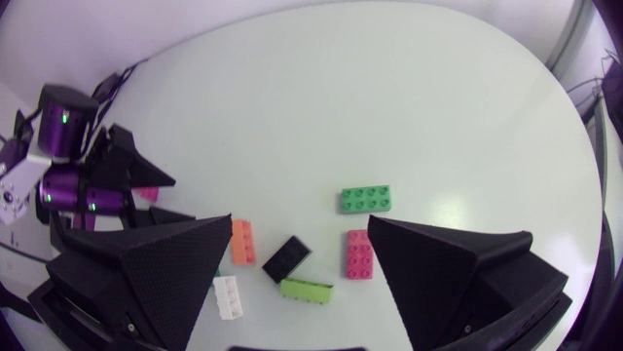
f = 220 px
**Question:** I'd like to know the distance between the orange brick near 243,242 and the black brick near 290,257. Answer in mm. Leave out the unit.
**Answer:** 67

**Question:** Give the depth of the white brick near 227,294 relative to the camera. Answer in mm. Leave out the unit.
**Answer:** 251

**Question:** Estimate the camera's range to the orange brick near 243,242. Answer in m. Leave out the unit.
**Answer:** 0.278

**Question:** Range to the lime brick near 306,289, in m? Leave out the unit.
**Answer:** 0.232

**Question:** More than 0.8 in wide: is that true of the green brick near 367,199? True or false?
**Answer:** true

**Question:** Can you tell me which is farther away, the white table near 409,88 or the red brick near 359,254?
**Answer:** white table

